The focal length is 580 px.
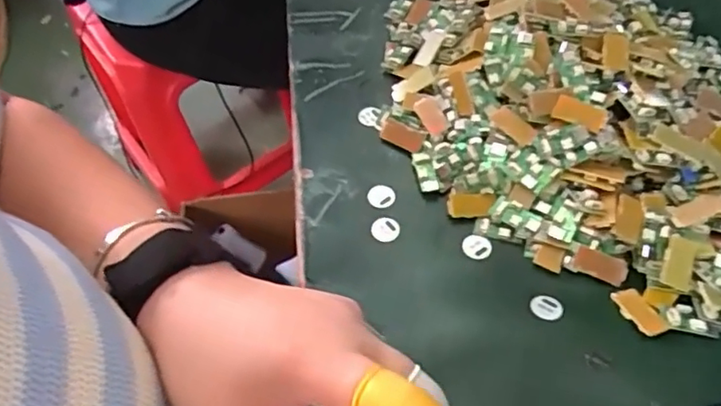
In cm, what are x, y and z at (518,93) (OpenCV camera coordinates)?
(10.3, -7.1, 37.3)

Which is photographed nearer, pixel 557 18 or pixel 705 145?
pixel 705 145

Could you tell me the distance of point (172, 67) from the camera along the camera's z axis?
2.814 ft

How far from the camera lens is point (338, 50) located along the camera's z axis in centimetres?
44.8

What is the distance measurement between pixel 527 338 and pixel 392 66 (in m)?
0.219

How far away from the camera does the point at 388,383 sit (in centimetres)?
20.6

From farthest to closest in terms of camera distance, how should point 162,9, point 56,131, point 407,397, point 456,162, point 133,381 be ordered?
point 162,9
point 456,162
point 56,131
point 133,381
point 407,397

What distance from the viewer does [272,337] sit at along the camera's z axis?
0.224m

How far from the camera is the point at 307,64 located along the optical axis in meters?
0.442

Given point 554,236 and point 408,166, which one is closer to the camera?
point 554,236

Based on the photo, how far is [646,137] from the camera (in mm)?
344

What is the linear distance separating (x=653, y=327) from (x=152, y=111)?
0.821 metres

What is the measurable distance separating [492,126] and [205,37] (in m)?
0.564

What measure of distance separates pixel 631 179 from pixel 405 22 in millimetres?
207

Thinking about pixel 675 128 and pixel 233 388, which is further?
pixel 675 128

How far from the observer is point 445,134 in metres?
0.386

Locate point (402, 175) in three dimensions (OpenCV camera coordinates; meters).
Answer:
(0.028, -0.018, 0.383)

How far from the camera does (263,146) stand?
4.615ft

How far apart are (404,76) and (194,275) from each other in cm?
23.3

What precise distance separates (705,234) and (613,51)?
0.418ft

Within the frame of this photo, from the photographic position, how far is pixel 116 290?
0.826ft

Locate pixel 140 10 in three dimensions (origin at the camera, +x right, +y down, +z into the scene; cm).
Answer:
(-28.1, -24.7, 75.1)

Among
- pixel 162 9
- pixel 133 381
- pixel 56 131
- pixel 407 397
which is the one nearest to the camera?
pixel 407 397
